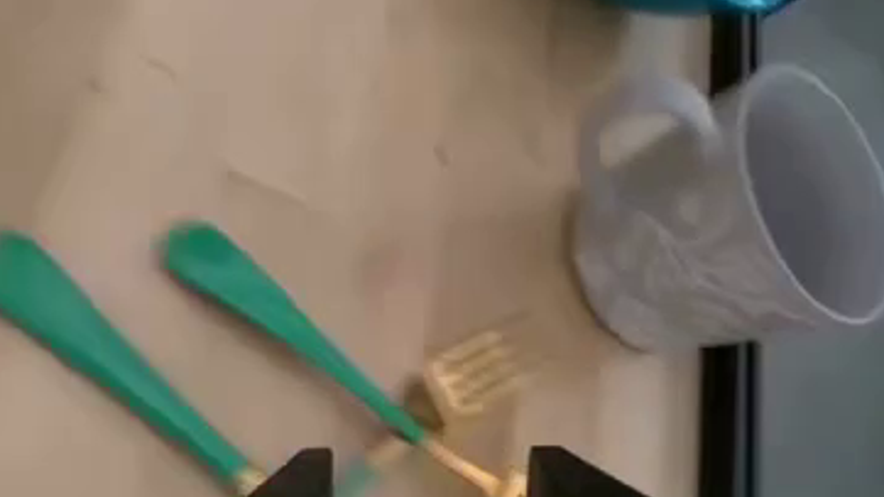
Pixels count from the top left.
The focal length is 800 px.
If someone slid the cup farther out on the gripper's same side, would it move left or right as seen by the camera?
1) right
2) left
1
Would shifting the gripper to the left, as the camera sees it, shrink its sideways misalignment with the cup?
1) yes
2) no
2
